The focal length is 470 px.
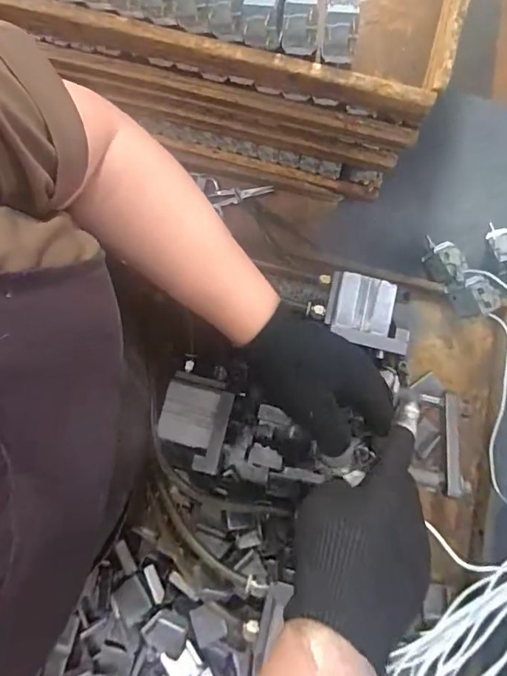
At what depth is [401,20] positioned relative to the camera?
11.95 inches

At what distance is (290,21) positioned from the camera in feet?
0.86

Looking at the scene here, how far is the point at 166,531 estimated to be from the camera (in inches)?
19.82

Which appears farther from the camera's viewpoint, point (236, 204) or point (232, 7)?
point (236, 204)

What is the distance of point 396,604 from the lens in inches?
12.33

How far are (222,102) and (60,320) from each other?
10.05 inches

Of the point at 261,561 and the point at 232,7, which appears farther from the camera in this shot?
the point at 261,561

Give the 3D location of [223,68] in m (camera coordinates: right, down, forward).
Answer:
(-0.022, -0.205, 0.309)

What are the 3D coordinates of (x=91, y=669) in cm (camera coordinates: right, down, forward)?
(-14.5, 28.2, 54.3)

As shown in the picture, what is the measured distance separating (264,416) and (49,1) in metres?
0.39

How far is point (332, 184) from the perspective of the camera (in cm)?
49.9

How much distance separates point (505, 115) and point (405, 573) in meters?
0.50

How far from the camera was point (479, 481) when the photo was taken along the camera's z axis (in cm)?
52.1

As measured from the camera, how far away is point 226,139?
478 mm

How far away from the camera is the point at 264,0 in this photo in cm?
25.7

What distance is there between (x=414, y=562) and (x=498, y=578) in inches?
8.93

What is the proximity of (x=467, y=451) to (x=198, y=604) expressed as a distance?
298mm

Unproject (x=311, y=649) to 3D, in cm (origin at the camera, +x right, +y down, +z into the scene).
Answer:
(3.0, 13.8, 27.5)

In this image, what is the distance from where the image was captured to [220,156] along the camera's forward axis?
50.6 centimetres

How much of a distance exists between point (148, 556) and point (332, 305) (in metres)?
0.30
